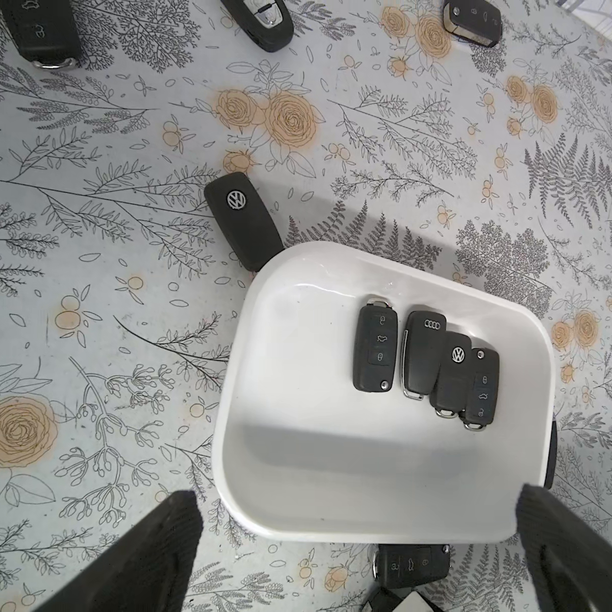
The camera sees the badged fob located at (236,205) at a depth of 0.24 m.
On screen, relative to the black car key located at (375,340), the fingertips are lower.
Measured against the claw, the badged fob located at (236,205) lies left.
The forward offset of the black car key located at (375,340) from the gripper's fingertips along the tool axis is 0.17 m.
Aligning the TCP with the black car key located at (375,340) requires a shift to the right.
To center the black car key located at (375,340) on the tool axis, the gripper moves 0.02 m right and 0.05 m down.
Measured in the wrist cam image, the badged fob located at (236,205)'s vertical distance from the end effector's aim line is 0.04 m up.
